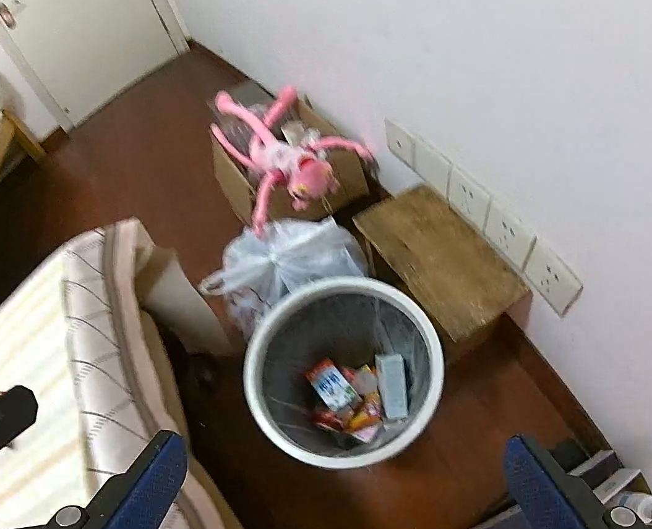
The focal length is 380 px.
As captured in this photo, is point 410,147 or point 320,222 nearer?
point 410,147

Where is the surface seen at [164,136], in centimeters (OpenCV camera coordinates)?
(-66.6, -55.2, 143.6)

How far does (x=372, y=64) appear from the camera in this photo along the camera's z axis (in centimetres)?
59.3

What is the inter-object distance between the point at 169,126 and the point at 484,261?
1.43 m

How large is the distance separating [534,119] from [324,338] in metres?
0.44

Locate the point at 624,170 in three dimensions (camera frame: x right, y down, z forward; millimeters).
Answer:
(281, -105, 277)

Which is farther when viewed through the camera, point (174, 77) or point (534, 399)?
point (174, 77)

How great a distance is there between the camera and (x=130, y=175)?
133.9 centimetres

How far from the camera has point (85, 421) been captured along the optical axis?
30.4 cm

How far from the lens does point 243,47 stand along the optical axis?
1.19 m

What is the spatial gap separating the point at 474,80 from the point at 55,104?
94.67 inches

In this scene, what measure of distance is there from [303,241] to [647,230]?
1.862 ft

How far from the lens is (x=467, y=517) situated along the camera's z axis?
0.53 metres

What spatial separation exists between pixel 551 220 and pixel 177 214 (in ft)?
3.40

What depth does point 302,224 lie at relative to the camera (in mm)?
752

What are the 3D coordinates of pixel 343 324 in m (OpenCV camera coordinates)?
(0.026, 0.093, 0.586)

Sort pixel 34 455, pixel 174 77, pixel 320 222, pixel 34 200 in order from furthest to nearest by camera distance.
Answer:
pixel 174 77 > pixel 34 200 > pixel 320 222 > pixel 34 455

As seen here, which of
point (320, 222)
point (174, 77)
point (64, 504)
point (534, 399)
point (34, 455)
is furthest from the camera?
point (174, 77)

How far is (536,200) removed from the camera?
0.43 meters

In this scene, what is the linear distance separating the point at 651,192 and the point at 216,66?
195.0cm

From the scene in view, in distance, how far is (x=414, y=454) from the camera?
611 mm

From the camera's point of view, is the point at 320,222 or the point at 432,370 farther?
the point at 320,222

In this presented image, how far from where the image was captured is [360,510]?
57.2cm
